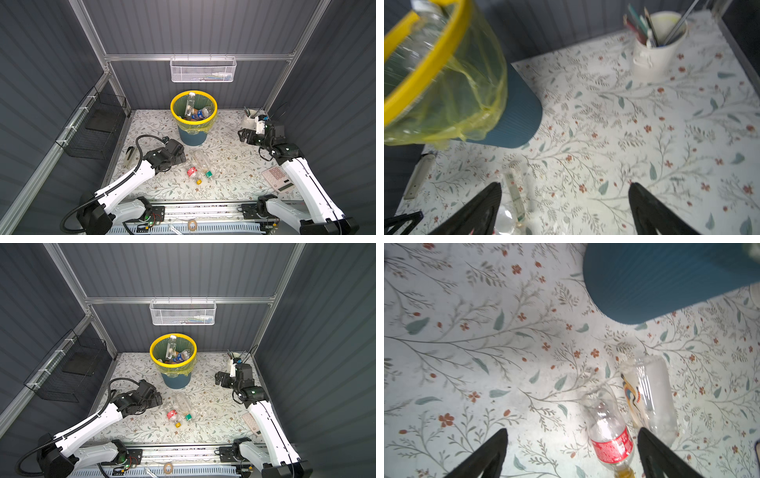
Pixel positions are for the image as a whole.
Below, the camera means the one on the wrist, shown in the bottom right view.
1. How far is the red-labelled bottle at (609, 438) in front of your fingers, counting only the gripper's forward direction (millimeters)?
59 millimeters
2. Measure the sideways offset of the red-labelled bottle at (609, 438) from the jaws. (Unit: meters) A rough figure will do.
right by 0.06 meters
